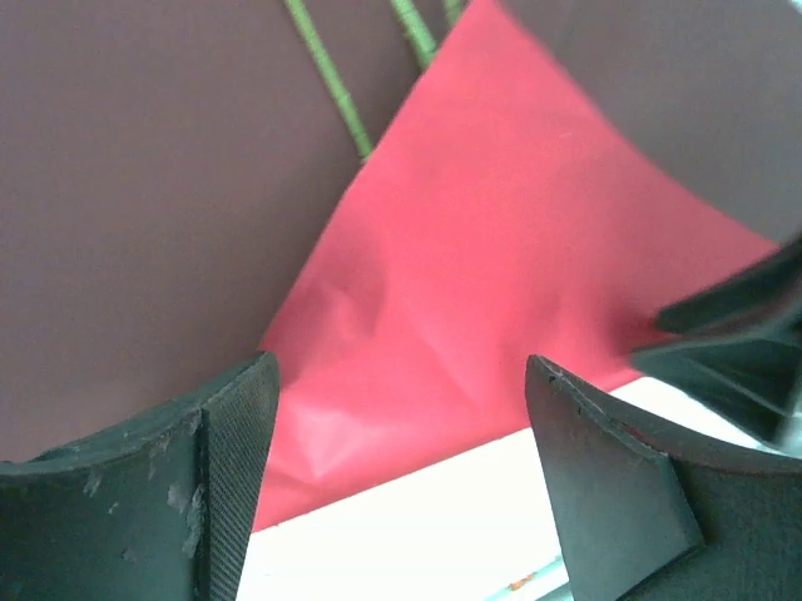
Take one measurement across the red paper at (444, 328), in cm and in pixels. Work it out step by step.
Actual span ≈ 30.3 cm
Endpoints: (274, 524), (615, 132)
Span in pixels = √((615 − 274)² + (524 − 132)²) = 520 px
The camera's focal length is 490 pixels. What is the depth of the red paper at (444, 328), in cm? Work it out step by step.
Depth = focal length × actual span ÷ span in pixels = 490 × 30.3 ÷ 520 = 28.6 cm
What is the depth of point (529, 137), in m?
0.285
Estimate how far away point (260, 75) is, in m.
0.258
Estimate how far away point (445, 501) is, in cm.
27.2
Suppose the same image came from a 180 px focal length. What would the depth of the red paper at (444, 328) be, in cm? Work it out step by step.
Depth = focal length × actual span ÷ span in pixels = 180 × 30.3 ÷ 520 = 10.5 cm
